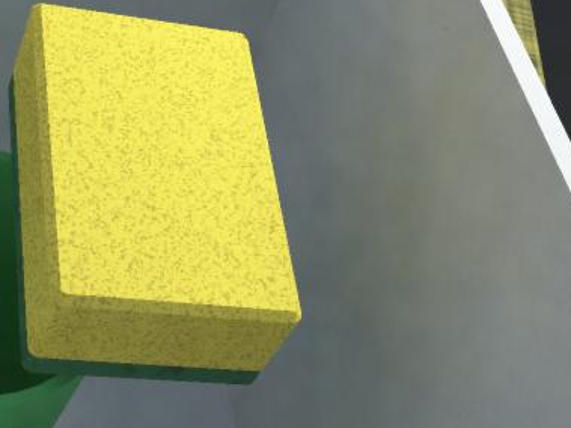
1. How far does the sponge located at (143,202) lie from the point of view of this shot, in metres?
0.274 meters
2. depth of the surface at (267,333)
Measure in metres.
0.274 meters
3. From where this photo was taken, how far away is the surface at (148,70), in metres?
0.300 meters
4. what depth is the surface at (390,407) at
Measure in metres.
0.341 meters
